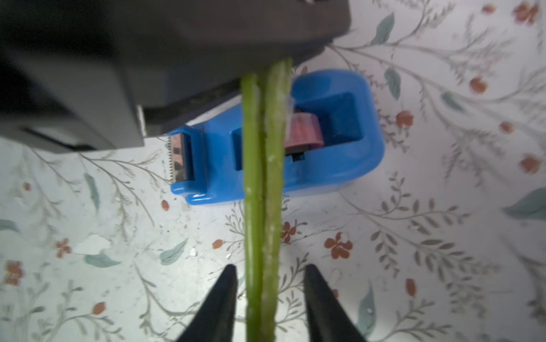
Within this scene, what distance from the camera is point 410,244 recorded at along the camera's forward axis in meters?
0.12

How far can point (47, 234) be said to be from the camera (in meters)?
0.15

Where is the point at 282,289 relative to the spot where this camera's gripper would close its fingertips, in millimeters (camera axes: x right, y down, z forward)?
(7, 26, 34)

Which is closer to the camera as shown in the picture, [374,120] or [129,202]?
[374,120]

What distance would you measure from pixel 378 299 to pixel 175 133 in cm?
15.6

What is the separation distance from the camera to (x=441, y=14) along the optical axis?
0.14m

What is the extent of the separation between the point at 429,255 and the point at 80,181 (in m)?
0.27

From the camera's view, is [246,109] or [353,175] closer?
[246,109]

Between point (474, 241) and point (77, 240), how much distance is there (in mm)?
284

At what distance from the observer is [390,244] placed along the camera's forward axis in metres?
0.12

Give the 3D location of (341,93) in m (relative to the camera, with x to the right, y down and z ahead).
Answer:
(0.034, -0.033, 0.093)

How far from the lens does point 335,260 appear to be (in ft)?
0.42

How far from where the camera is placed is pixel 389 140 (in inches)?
5.26

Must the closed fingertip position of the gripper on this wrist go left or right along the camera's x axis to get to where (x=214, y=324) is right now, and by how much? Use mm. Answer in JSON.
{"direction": "left", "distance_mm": 19}

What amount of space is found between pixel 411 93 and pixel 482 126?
4.9 cm

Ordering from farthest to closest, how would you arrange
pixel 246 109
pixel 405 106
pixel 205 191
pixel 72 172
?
pixel 72 172, pixel 405 106, pixel 205 191, pixel 246 109

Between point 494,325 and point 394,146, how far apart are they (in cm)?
11.2

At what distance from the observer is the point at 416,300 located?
11.9 cm

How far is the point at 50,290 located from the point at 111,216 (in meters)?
0.07

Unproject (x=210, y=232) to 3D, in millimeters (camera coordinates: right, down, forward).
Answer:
(-44, 44, 140)

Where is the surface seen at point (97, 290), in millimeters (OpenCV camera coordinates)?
(-131, 87, 144)

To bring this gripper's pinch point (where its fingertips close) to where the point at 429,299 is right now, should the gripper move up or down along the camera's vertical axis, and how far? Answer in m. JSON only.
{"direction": "down", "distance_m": 0.026}

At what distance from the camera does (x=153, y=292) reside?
139mm

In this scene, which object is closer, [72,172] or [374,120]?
[374,120]

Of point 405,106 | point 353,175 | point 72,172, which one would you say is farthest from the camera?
point 72,172

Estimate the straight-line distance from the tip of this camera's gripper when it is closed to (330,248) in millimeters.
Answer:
52

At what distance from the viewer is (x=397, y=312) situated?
0.12 meters
